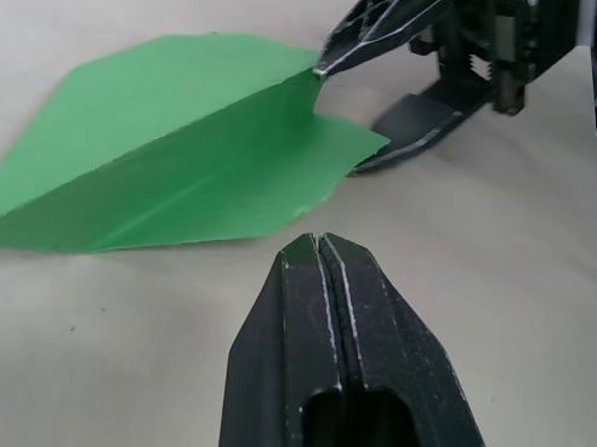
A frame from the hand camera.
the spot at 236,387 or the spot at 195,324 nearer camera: spot at 236,387
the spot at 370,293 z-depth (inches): 2.8
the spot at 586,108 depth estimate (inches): 11.4
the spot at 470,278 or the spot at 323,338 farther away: spot at 470,278
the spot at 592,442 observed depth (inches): 6.5
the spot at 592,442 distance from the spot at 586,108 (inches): 8.0
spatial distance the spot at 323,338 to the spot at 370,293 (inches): 0.4
